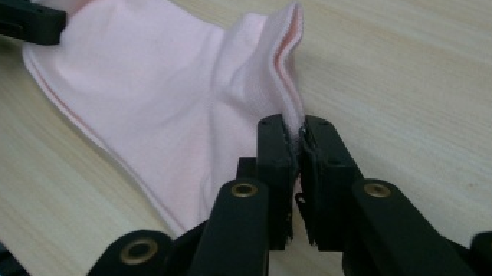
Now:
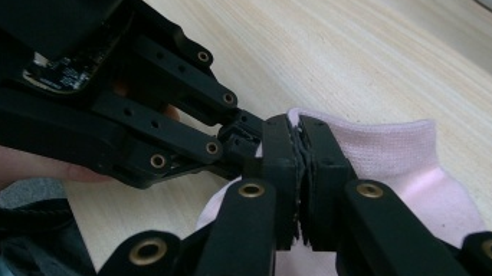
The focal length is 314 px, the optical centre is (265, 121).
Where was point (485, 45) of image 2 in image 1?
out of view
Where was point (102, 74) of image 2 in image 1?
moved
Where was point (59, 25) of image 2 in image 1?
moved
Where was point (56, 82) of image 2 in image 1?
moved
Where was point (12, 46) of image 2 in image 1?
moved
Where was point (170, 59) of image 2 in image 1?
moved
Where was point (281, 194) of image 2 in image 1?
on the gripper
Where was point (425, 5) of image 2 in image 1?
out of view
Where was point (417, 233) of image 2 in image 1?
on the gripper
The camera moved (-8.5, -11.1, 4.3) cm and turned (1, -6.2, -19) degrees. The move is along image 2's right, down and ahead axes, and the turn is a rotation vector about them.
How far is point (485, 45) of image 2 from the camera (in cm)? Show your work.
In image 1: out of view, so can't triangulate
Estimated depth ≈ 19.0 cm
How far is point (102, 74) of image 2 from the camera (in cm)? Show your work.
In image 1: it moved, so can't triangulate
Estimated depth ≈ 10.9 cm
